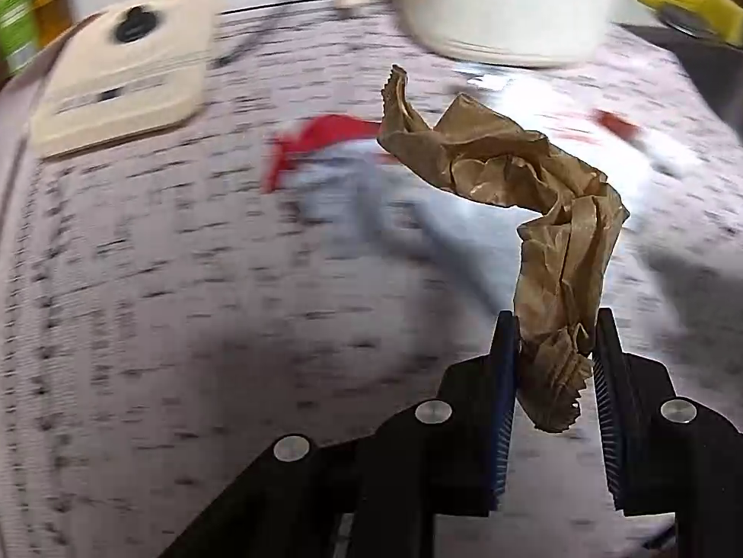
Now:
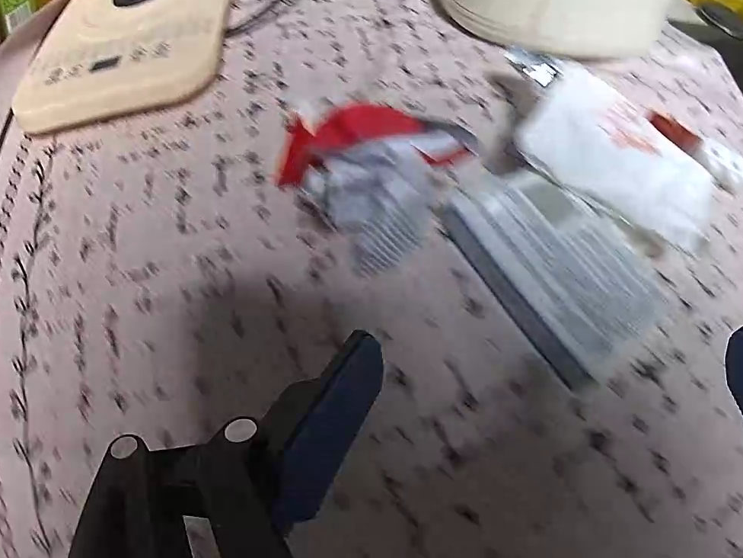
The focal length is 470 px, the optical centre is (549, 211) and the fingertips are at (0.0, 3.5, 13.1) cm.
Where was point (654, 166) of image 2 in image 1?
[592, 157]
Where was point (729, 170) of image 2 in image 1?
[675, 158]
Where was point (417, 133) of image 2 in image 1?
[377, 138]
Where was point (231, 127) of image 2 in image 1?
[223, 145]
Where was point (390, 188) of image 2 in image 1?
[356, 187]
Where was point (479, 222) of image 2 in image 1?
[433, 212]
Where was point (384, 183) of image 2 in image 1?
[351, 182]
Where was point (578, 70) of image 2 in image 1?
[527, 77]
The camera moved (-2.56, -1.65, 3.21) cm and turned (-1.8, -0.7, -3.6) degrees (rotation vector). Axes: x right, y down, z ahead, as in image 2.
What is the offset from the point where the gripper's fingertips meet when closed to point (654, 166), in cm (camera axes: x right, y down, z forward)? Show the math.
Match in image 1: (592, 157)
Lens distortion: small
Corrected for the turn = (592, 157) rotated by (1.8, 0.7, 3.6) degrees = (602, 145)
Shift in x = 602 - 654 = -52 px
Pixels from centre = 602 - 549 = 53 px
Depth = (focal length * move right - pixels from centre * move ahead) / shift = (470 * (-2.56) - 53 * 3.21) / (-52) = (-1203.2 - 170.13) / (-52) = -1373.33 / (-52) = 26.4 cm
Right of the camera = (x - centre x) * depth / focal length = (654 - 549) * 26.4 / 470 = 5.9 cm
Down from the camera = (y - centre y) * depth / focal length = (166 - 211) * 26.4 / 470 = -2.5 cm
From the fingertips = (right, down, depth) - fingertips = (5.9, -2.5, 26.4) - (0.0, 3.5, 13.1) = (5.9, -6.0, 13.3) cm
If I closed now, would that point be between the fingertips? no
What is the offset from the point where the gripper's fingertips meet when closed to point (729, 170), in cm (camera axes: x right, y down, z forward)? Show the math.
Match in image 1: (675, 158)
Lens distortion: too large to triangulate
Depth by eye ~ 31.5 cm
Right of the camera ~ 12.8 cm
Down from the camera ~ -2.9 cm
From the fingertips = (right, down, depth) - fingertips = (12.8, -2.9, 31.5) - (0.0, 3.5, 13.1) = (12.8, -6.4, 18.4) cm
If I closed now, would that point be between the fingertips? no
